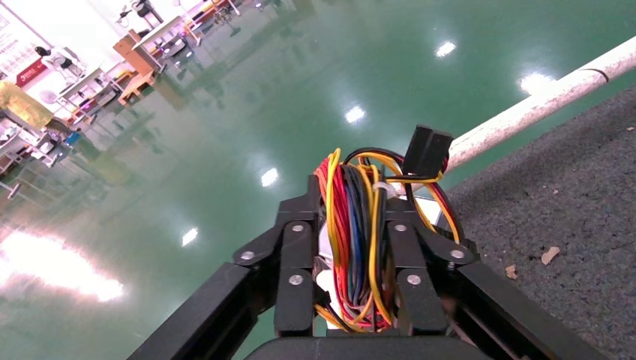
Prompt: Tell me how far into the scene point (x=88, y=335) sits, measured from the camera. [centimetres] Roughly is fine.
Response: It's about 192 cm away.

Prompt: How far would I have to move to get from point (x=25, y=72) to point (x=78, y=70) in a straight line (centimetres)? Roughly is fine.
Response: I get 71 cm.

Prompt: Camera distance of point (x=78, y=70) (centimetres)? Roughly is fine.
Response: It's roughly 550 cm from the lens.

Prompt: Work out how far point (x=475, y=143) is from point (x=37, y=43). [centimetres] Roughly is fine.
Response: Around 701 cm, point to point.

